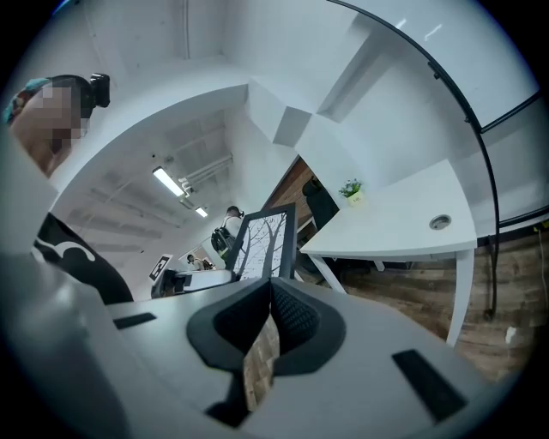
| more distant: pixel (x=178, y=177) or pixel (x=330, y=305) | pixel (x=178, y=177) |
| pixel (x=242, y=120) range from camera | 1.68 m |
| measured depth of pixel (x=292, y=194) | 2.09 m |
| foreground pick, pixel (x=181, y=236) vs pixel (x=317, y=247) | pixel (x=317, y=247) |
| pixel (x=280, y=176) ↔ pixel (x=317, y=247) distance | 1.34 m |
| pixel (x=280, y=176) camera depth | 1.79 m |
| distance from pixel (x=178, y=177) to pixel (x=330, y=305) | 3.76 m |
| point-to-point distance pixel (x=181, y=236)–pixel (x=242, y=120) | 5.73 m |
